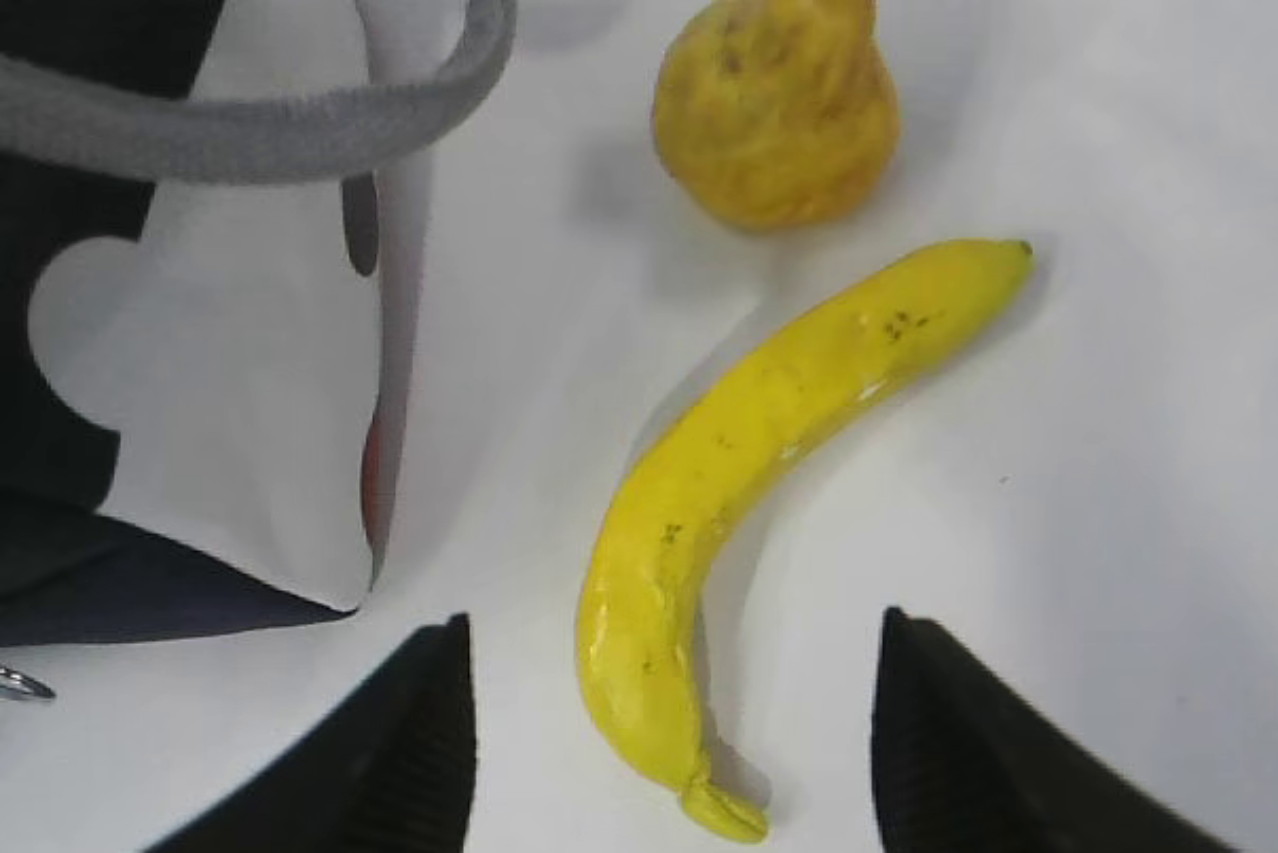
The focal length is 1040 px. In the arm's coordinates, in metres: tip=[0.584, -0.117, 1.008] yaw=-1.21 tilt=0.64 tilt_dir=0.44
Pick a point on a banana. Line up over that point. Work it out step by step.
Banana: pixel (741, 477)
Where the gripper would land: (696, 686)
Gap right in the picture ~ 0.014 m
Gap up in the picture ~ 0.056 m
Picture right, in the arm's axes = (cos(yaw), sin(yaw)) = (cos(-1.21), sin(-1.21)) = (0.353, -0.936)
Picture up, in the arm's axes = (-sin(yaw), cos(yaw)) = (0.936, 0.353)
Move = gap right * picture right + gap up * picture up = 0.014 * (0.353, -0.936) + 0.056 * (0.936, 0.353) = (0.057, 0.007) m
New position = tip + move = (0.584, -0.117) + (0.057, 0.007) = (0.641, -0.110) m
Distance to move = sqrt(0.057**2 + 0.007**2) = 0.057 m
Lined up to begin with (within 0.02 m)? 0.057 >= 0.02, so no
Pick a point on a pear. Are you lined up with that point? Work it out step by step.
Pear: pixel (773, 109)
Where the gripper would land: (696, 686)
Gap right in the picture ~ 0.023 m
Gap up in the picture ~ 0.155 m
Picture right, in the arm's axes = (cos(yaw), sin(yaw)) = (cos(-1.21), sin(-1.21)) = (0.353, -0.936)
Picture up, in the arm's axes = (-sin(yaw), cos(yaw)) = (0.936, 0.353)
Move = gap right * picture right + gap up * picture up = 0.023 * (0.353, -0.936) + 0.155 * (0.936, 0.353) = (0.153, 0.033) m
New position = tip + move = (0.584, -0.117) + (0.153, 0.033) = (0.737, -0.084) m
Distance to move = sqrt(0.153**2 + 0.033**2) = 0.157 m
Lined up (within 0.02 m)? 0.157 >= 0.02, so no
